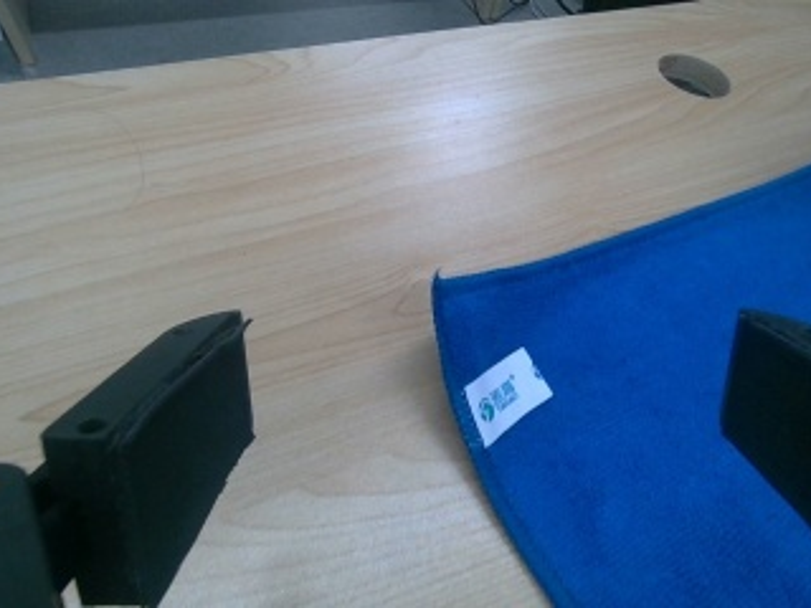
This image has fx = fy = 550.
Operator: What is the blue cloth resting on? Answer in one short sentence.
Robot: The blue cloth is resting on a light wood-grain tabletop.
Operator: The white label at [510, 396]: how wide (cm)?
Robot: 2.0 cm
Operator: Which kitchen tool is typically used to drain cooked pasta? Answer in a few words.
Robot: A colander
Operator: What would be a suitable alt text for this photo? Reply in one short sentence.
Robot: A robot gripper's dark jaws hover above a table with a blue cloth on it.
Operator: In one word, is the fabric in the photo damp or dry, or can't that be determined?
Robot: Undetermined
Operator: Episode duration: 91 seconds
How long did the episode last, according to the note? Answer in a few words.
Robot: 91 seconds
